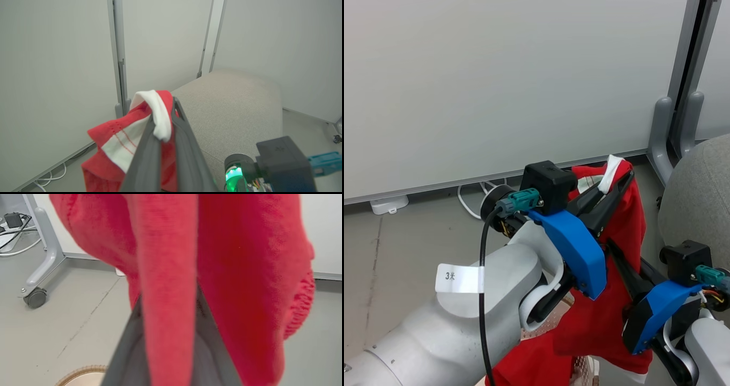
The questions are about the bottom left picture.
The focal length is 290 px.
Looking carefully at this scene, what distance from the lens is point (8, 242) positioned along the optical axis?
1.16 m

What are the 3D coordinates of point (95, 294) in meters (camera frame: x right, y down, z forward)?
(-0.233, 0.011, 0.902)

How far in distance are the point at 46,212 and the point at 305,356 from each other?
809 mm

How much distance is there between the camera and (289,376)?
24.66 inches

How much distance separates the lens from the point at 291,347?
67.6cm

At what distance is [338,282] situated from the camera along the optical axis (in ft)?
2.65

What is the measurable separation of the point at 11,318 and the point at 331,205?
0.90 m

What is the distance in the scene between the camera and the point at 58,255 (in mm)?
950

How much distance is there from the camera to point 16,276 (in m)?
1.03

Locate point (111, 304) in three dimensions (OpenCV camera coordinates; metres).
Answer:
(-0.174, 0.041, 0.857)

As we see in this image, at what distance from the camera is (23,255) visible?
3.708 ft

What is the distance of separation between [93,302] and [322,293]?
649 millimetres

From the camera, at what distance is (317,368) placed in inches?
24.90

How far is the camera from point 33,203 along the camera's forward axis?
2.818 feet

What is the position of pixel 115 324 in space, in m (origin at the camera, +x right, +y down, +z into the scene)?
(-0.149, 0.092, 0.797)
